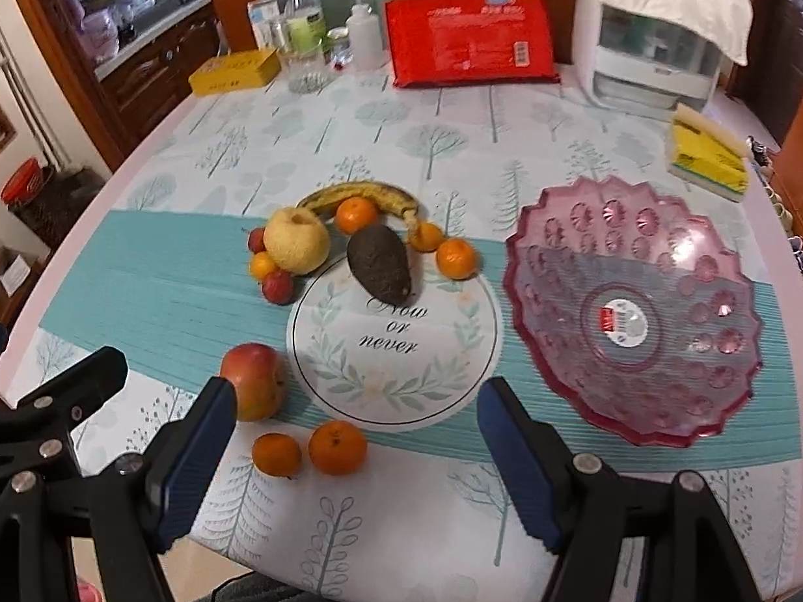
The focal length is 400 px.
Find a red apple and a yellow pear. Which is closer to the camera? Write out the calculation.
Red apple: at (255, 380), depth ≈ 29.4 cm
Yellow pear: at (295, 240), depth ≈ 37.4 cm
Comparison: 29.4 < 37.4
Closer: red apple
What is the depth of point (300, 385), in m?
0.347
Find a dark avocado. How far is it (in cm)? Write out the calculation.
Position in the image: (379, 263)
Opposite edges: (373, 223), (384, 303)
Apparent size = √((384 - 373)² + (303 - 223)²) = 81 px
True size ≈ 7.5 cm
Depth = focal length · true size / apparent size = 400 · 7.5 / 81 = 37.0 cm
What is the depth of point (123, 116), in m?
1.303
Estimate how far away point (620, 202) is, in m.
0.346
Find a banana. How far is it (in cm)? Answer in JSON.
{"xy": [389, 198], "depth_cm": 42.5}
